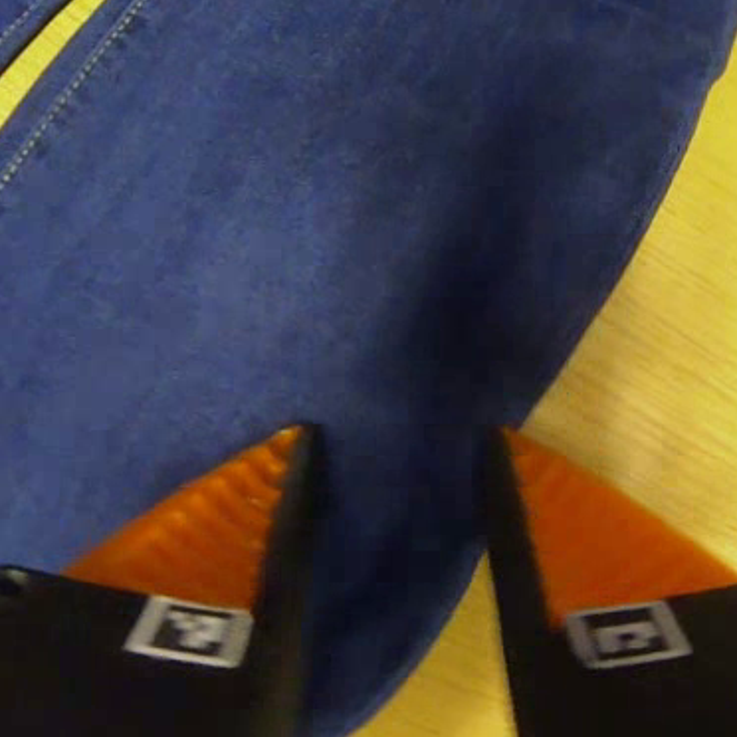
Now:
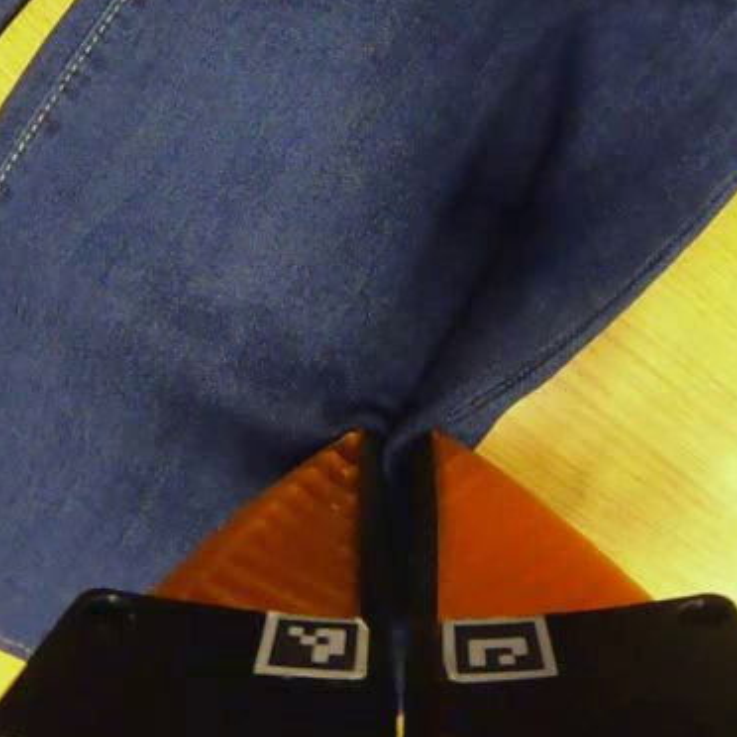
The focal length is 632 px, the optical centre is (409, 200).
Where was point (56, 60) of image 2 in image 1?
[53, 97]
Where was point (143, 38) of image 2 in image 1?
[133, 72]
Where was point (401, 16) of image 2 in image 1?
[360, 37]
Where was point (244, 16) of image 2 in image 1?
[223, 48]
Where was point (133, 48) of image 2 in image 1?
[124, 81]
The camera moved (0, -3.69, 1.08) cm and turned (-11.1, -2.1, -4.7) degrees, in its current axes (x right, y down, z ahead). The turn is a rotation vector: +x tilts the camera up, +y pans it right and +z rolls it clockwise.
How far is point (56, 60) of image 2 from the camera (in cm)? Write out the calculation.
Same point in image 1: (53, 97)
Lens distortion: too large to triangulate
Depth by eye: about 17.3 cm
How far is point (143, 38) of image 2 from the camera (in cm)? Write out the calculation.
Same point in image 1: (133, 72)
Lens distortion: too large to triangulate
Depth by eye: about 17.0 cm
